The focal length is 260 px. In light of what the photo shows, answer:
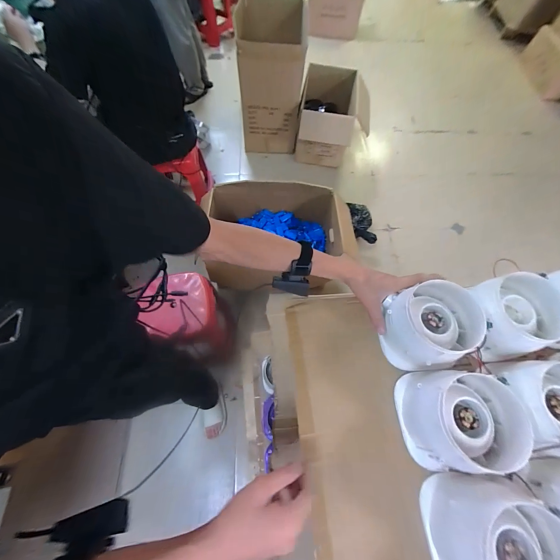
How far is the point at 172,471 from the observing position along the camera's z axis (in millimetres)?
1078

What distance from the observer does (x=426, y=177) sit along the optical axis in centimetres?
207.2

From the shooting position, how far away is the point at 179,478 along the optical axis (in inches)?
41.82

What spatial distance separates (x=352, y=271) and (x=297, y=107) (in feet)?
5.34

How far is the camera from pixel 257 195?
1426mm

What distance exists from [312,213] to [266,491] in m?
1.32

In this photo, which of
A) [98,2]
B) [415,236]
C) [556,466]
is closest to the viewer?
[556,466]

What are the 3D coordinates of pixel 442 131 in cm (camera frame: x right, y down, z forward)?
(131.1, -119.9, 212.3)

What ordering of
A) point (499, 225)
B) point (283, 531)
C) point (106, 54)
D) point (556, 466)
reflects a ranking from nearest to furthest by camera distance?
point (283, 531) → point (556, 466) → point (106, 54) → point (499, 225)

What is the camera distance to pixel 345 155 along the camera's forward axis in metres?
1.88

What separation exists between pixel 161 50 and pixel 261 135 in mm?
890

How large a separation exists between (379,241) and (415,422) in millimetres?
1636

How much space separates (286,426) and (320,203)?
1129mm

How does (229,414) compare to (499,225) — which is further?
(499,225)

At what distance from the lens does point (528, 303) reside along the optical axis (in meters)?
0.43

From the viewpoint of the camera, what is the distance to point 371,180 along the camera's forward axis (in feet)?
6.65

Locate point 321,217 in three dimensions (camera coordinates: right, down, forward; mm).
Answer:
(228, -346, 1461)

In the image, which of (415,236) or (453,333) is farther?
(415,236)

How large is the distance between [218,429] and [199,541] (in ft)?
3.33

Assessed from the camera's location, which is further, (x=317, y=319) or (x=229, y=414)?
(x=229, y=414)

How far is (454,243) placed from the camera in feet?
5.82

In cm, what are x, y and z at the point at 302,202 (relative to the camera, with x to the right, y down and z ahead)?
(12.2, -41.6, 141.1)

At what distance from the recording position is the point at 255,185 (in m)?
1.37
